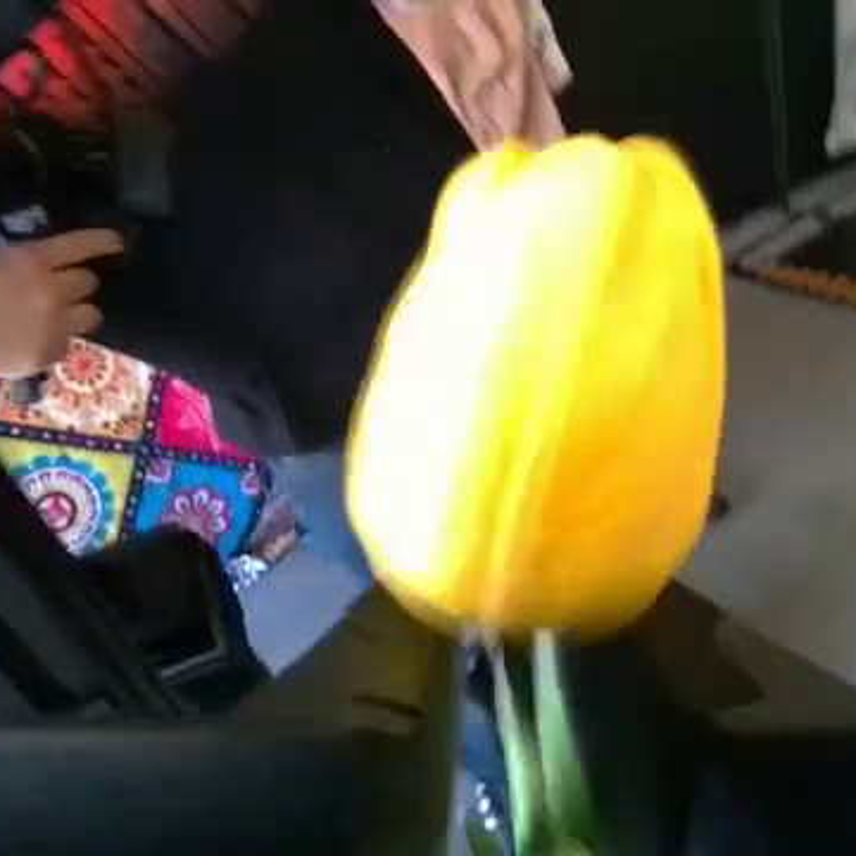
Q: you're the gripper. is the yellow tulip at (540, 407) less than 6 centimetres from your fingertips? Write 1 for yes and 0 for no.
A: 1
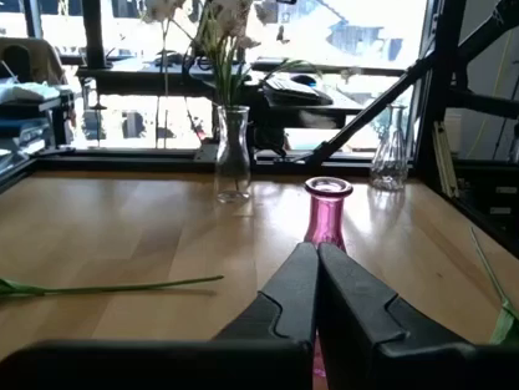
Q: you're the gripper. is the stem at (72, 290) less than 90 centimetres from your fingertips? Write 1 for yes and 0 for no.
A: 1
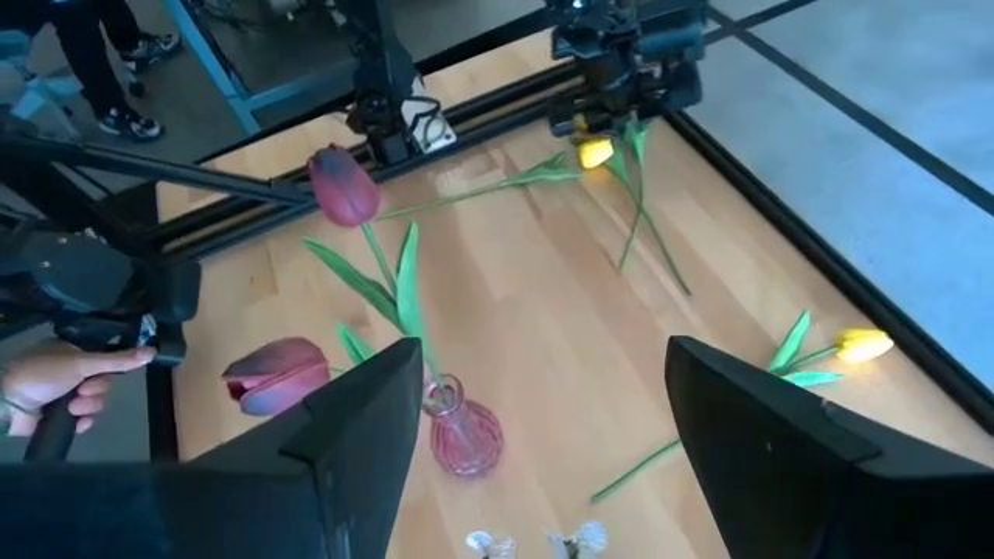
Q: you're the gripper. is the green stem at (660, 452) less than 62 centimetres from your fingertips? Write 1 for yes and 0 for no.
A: 1
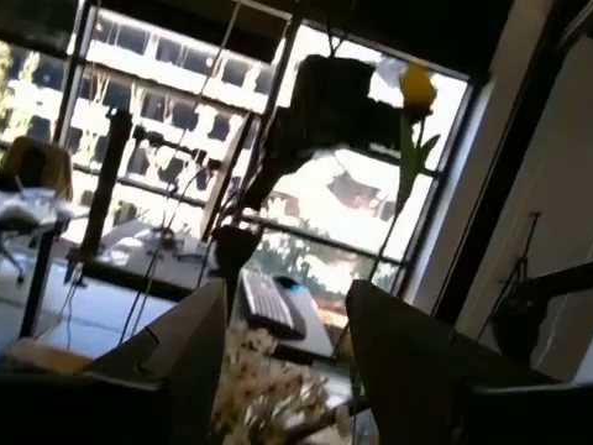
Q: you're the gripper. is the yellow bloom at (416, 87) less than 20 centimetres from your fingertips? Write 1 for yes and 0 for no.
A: 0
